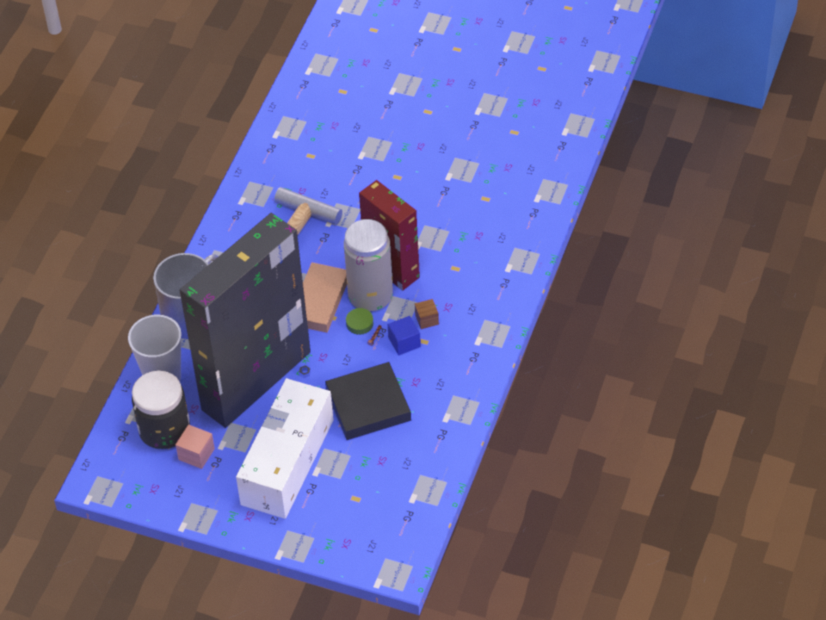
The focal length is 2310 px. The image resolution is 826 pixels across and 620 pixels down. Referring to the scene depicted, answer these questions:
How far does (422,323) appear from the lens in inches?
139.44

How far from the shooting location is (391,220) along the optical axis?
348.4 centimetres

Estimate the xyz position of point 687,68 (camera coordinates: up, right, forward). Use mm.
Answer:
(494, 563, 4724)

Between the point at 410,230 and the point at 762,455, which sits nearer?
the point at 410,230

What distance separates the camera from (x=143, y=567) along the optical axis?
4122 mm

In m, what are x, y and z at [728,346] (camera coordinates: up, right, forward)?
(-0.069, 0.598, 4.379)

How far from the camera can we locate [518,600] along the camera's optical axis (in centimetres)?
405.5

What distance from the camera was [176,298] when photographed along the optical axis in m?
3.477

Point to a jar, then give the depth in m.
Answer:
[368,264], 3.481 m

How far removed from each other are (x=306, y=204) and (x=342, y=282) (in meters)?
0.168

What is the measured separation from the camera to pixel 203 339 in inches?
129.71

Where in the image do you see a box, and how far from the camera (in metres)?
[247,319], 3.328 metres

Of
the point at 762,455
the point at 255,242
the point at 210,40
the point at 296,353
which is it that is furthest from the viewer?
the point at 210,40

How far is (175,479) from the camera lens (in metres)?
3.399

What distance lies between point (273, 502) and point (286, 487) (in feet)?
0.108

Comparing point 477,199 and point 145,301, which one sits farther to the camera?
point 145,301

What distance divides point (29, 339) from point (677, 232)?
128.2 centimetres

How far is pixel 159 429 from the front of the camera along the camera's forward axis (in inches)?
133.24

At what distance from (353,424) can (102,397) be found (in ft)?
3.480
